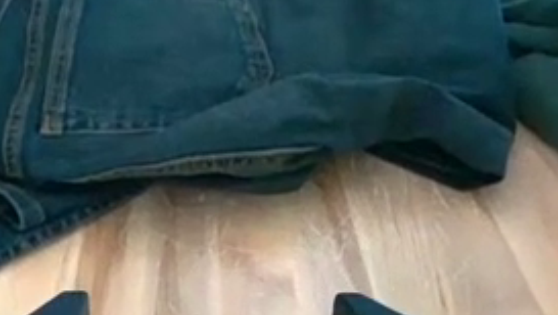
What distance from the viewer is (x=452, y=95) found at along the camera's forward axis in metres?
0.490

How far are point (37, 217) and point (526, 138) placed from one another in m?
0.348

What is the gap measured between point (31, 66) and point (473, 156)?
305 mm

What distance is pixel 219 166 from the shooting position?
0.430m

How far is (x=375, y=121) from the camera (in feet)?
1.485

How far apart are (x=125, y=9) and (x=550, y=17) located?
0.306 m

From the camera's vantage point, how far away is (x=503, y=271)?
0.410 meters

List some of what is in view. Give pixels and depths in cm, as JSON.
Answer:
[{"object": "jeans", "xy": [199, 66], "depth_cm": 48.1}]

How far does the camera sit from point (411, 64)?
0.499 meters

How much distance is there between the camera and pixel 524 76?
520 mm

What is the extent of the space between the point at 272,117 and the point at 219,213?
0.073 m

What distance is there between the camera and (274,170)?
1.445ft

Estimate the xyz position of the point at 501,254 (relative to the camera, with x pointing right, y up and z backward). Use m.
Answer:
(0.130, -0.059, -0.421)

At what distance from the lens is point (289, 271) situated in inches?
15.95

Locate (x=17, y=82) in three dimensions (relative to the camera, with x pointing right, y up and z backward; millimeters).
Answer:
(-184, 53, -449)
